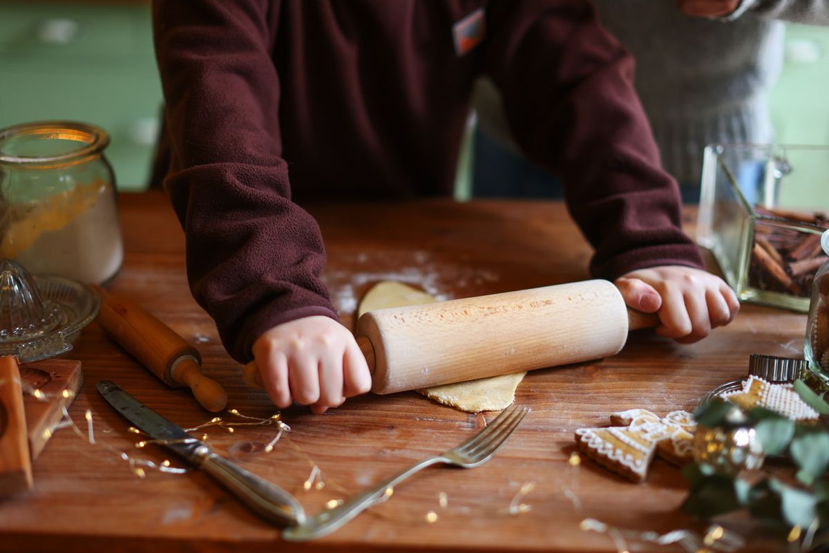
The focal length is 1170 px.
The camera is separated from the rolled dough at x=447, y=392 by 0.923 meters.
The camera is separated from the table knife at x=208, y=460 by 0.824 meters.
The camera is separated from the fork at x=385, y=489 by 0.802 meters.
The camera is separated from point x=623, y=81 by 1.172 meters.
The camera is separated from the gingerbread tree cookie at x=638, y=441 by 0.845 meters.
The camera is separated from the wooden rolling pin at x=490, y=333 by 0.918 meters.
